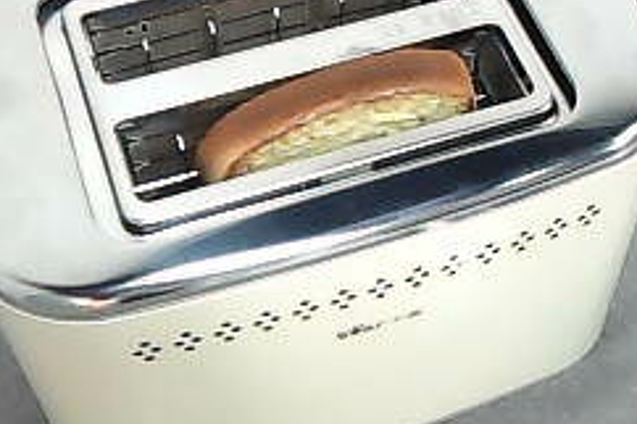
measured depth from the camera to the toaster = 38.9 cm
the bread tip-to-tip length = 9.6 cm
